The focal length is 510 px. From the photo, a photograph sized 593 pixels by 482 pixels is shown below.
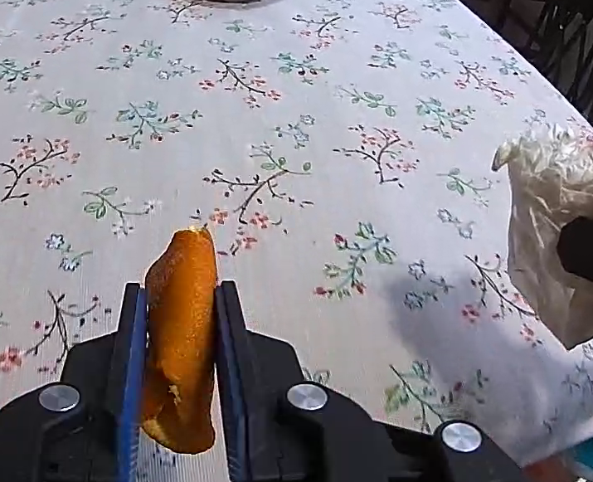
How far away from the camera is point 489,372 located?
0.210m

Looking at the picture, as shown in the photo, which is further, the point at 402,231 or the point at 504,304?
the point at 402,231

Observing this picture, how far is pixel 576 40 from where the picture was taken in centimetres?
118.9

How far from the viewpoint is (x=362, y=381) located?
0.199 m

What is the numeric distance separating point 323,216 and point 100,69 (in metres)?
0.180

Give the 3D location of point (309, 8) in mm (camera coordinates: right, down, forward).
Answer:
(18, -202, 420)

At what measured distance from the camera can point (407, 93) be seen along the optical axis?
13.86 inches

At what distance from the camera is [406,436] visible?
84mm

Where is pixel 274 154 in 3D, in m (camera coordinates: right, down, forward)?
(-0.012, -0.048, 0.281)

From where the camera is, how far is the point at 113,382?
3.27 inches

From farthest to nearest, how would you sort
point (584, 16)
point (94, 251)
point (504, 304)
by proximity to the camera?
point (584, 16), point (504, 304), point (94, 251)

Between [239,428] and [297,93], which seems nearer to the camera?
[239,428]

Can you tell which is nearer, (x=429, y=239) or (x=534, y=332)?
(x=534, y=332)

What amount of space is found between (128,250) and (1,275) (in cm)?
5.8

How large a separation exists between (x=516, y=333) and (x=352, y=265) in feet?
0.288

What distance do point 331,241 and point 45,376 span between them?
0.143 meters

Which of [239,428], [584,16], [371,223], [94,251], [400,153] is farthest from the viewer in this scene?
[584,16]

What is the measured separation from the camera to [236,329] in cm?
10.3

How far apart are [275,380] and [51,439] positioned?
1.59 inches

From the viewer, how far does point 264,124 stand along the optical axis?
298 mm

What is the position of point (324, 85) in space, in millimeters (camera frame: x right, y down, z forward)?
(22, -104, 339)

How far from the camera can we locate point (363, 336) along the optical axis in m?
0.214

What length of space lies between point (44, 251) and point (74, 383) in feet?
0.472
